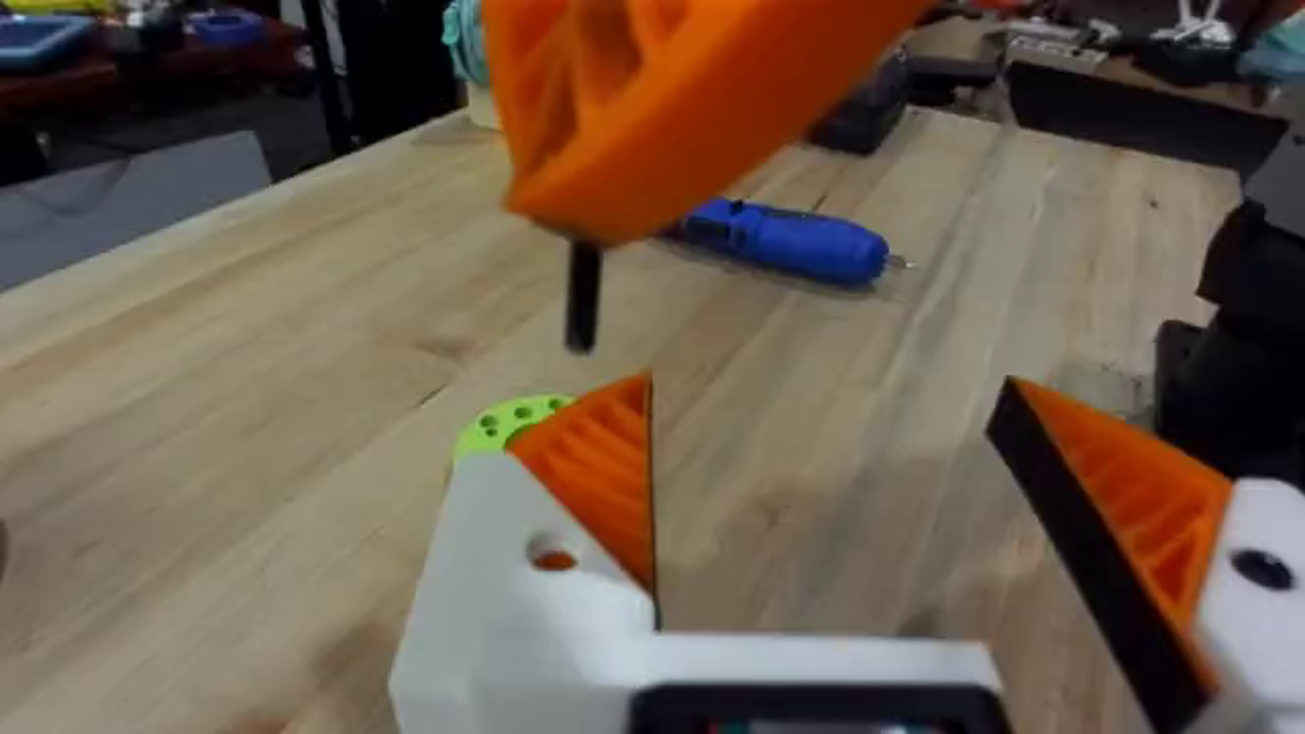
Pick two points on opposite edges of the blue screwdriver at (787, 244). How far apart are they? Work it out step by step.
Real size ≈ 4.5 cm
Endpoints: (781, 272), (795, 213)
Apparent size = √((795 − 781)² + (272 − 213)²) = 61 px
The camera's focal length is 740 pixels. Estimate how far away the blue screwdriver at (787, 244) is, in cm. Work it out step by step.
Distance = focal length × real size ÷ apparent size = 740 × 4.5 ÷ 61 = 54.6 cm
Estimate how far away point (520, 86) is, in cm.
8.9
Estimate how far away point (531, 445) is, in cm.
17.7
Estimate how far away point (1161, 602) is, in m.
0.112
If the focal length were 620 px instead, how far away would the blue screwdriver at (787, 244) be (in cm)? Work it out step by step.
Distance = focal length × real size ÷ apparent size = 620 × 4.5 ÷ 61 = 45.7 cm
